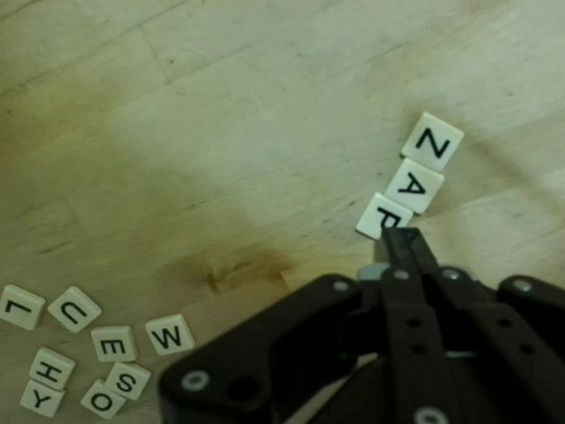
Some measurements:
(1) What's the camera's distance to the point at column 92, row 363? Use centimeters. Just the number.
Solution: 23.2
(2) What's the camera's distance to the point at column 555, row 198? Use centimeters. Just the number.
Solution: 17.1
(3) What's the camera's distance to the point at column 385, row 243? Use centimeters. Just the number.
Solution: 15.5
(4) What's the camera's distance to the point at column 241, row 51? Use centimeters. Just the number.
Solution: 16.9
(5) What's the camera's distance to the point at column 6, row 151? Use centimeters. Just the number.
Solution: 19.6
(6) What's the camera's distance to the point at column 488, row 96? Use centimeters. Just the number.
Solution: 16.2
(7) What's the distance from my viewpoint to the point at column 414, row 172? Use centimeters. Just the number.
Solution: 17.4
